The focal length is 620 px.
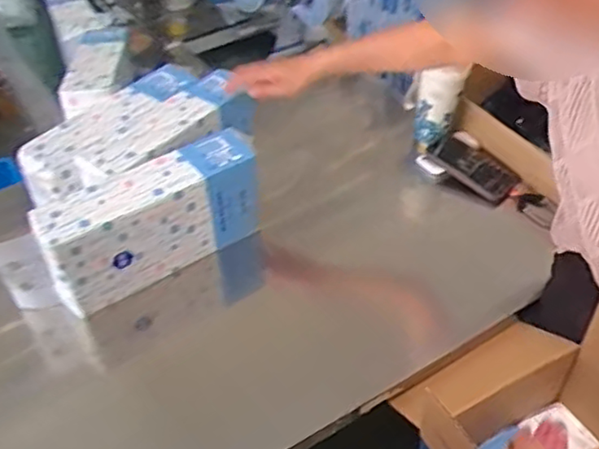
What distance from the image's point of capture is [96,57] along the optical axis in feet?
3.78

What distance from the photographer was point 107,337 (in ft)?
3.11

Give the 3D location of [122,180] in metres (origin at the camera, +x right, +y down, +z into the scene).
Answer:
(-0.257, -0.064, 0.896)

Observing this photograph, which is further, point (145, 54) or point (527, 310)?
point (145, 54)

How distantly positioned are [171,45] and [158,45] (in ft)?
0.27

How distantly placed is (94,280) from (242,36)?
1.94m

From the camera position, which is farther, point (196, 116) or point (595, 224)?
point (196, 116)

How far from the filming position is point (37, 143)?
941 mm

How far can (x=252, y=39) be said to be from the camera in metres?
2.58

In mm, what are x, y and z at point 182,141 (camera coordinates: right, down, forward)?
(-182, -129, 964)

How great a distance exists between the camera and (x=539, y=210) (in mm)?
1068

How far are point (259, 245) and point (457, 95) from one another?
0.44 meters

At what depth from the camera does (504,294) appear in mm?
1185

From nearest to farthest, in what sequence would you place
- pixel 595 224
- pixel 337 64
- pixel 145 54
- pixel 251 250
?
1. pixel 595 224
2. pixel 337 64
3. pixel 251 250
4. pixel 145 54

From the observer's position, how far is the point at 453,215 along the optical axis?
118.8 cm

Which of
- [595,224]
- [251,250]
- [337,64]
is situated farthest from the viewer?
[251,250]

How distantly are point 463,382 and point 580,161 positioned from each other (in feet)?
1.16

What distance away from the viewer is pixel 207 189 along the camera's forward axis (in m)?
0.90

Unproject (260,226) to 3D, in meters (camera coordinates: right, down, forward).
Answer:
(-0.066, 0.003, 1.030)

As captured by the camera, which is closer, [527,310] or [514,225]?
[527,310]

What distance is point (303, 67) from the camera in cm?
91.8

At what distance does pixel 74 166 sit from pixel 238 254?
29.3 cm

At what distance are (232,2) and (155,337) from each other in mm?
1857
